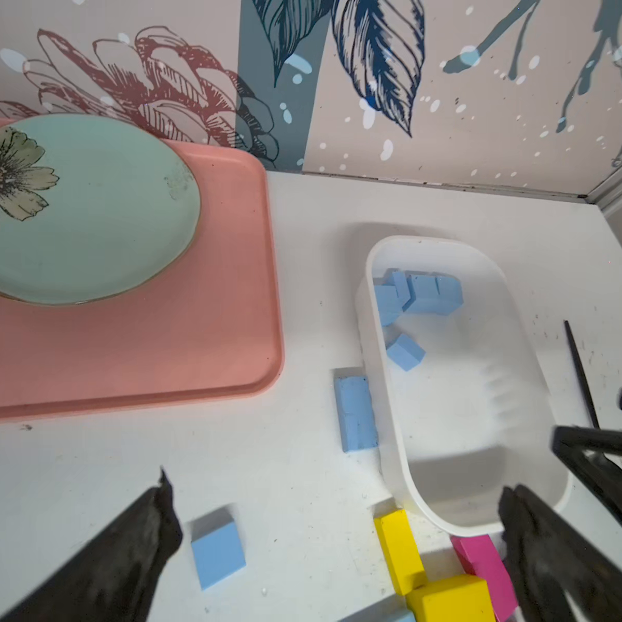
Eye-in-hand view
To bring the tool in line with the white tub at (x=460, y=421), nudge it right.
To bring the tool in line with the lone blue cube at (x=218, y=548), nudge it left.
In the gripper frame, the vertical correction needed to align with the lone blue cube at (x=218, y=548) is 16 centimeters down.
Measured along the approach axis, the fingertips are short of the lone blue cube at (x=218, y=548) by 8 centimeters.
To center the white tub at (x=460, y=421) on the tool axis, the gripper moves 13 centimeters right and 17 centimeters down.
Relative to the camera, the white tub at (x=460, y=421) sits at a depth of 35 centimeters.
